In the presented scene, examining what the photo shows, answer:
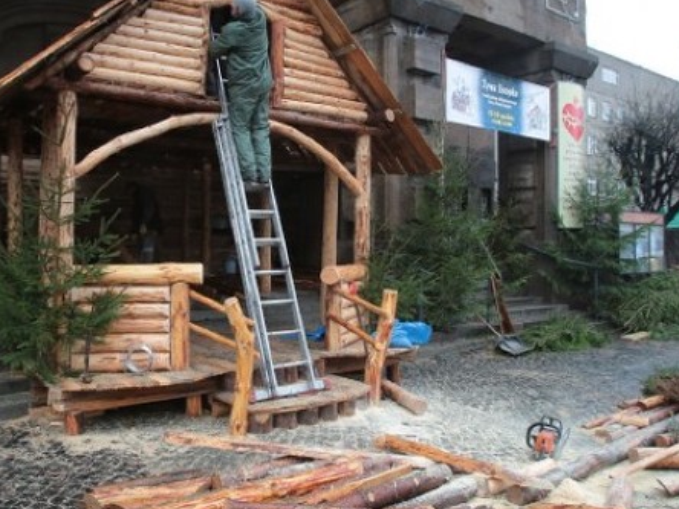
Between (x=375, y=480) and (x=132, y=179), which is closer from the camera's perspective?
(x=375, y=480)

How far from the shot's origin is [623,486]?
16.8ft

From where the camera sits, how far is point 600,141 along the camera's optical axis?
27.6 m

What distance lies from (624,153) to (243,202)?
20949 mm

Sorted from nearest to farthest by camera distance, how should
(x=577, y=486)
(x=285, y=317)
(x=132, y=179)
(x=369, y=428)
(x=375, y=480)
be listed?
(x=375, y=480), (x=577, y=486), (x=369, y=428), (x=285, y=317), (x=132, y=179)

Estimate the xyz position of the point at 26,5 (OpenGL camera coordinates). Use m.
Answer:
(-6.14, 4.89, -11.69)

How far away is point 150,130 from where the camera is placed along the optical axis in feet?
21.1

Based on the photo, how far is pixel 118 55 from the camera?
255 inches

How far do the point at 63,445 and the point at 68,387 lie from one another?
536mm

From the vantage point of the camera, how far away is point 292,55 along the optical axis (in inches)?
313

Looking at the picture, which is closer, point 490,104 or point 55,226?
point 55,226

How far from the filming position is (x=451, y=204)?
11.4 metres

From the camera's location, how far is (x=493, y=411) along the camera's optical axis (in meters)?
7.57

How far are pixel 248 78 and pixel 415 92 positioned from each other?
18.1ft

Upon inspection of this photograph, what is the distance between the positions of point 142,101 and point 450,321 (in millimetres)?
6812

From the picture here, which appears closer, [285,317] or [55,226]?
[55,226]

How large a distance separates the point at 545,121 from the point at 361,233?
7.79 metres

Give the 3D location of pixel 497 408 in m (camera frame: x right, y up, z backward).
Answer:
(1.81, -1.80, -7.71)

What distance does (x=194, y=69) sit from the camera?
7066mm

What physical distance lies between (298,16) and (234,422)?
5.10 m

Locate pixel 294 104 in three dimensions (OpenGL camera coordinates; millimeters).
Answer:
(-588, 1872, -7825)

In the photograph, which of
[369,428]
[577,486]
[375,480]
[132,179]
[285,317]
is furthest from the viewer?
[132,179]

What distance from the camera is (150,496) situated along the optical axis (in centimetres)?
404
